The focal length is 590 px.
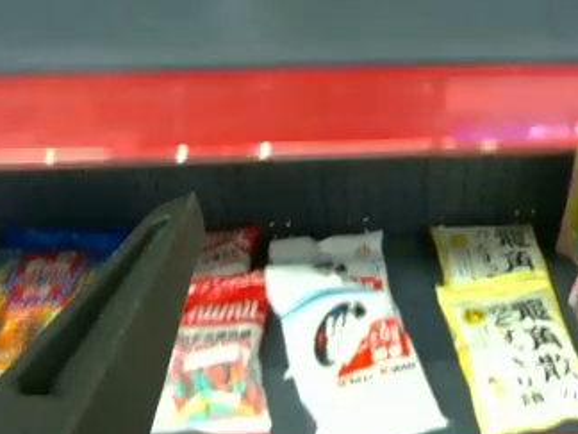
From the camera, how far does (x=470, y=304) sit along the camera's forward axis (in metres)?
0.596

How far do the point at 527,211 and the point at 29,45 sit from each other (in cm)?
55.6

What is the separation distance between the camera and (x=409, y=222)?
27.26 inches

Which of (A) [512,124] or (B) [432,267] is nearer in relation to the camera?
(A) [512,124]

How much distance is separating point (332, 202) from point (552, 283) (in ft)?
0.877

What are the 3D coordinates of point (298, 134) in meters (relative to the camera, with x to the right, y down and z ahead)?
(0.006, -0.037, 0.272)

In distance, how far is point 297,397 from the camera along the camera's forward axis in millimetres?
563

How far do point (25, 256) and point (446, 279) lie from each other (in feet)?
1.509

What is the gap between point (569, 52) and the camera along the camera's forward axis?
0.253 metres

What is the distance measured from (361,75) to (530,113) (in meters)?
0.080

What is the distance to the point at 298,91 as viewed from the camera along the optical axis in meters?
0.267

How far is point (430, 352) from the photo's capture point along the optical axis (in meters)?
0.579

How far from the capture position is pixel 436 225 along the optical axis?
0.694 metres

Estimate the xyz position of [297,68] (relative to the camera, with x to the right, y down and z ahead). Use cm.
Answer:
(0.5, -6.5, 26.5)

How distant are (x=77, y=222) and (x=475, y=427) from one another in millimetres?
493

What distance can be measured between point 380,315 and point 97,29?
0.358m

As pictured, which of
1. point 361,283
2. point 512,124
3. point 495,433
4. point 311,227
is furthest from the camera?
point 311,227

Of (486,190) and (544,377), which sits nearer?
(544,377)

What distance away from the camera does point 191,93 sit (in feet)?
0.894

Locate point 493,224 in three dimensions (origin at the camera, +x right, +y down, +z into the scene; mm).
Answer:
(249, 8, 686)

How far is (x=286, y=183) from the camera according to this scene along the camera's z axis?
26.24 inches

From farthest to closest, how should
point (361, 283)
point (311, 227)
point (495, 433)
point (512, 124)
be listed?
point (311, 227), point (361, 283), point (495, 433), point (512, 124)

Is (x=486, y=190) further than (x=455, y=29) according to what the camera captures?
Yes
